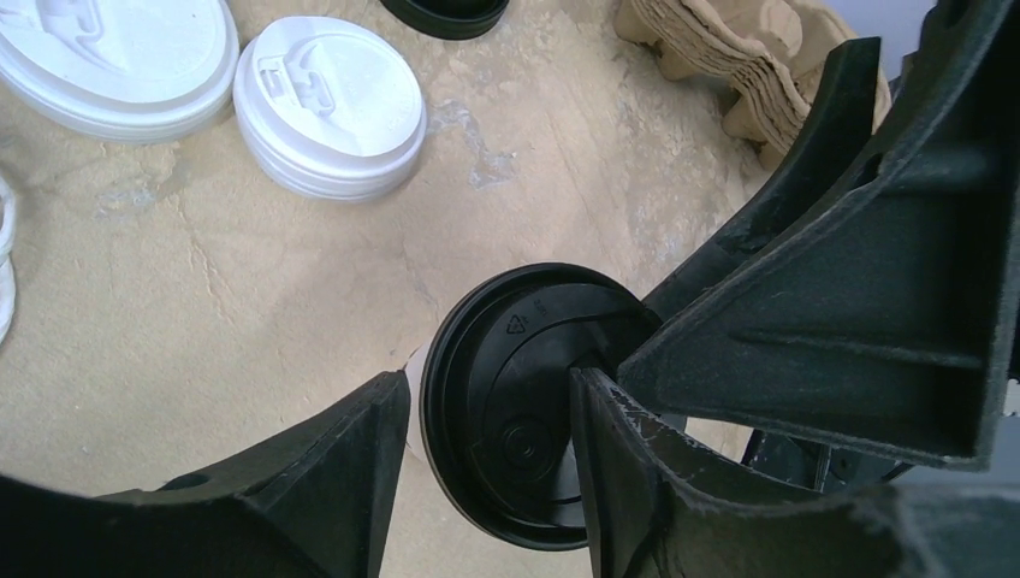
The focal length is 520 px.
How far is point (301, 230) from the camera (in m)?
0.248
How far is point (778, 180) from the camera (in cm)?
16.9
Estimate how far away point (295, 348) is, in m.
0.238
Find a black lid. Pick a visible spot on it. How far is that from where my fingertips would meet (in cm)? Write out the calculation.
Where the fingertips would meet: pixel (490, 381), depth ≈ 14.8 cm
Black lid: pixel (550, 319), depth ≈ 15.4 cm
Forward = object depth − fingertip depth = 15.4 − 14.8 = 0.6 cm
Right of the fingertips ≈ 1.7 cm
Down from the fingertips ≈ -1.7 cm
Straight-line distance = √(forward² + right² + down²) = √(0.6² + 1.7² + (-1.7)²) = 2.5 cm
